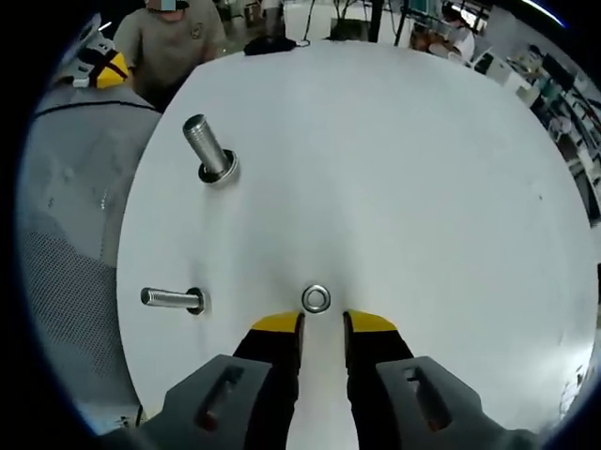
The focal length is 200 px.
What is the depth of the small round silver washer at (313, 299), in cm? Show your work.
True span ≈ 1.9 cm
Edge pixels: (301, 299), (330, 299)
Apparent span = 330 - 301 = 29 px
Depth = focal length · true span / apparent span = 200 · 1.9 / 29 = 13.1 cm
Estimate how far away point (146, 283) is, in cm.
13.2
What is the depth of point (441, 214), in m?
0.151
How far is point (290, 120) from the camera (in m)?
0.196
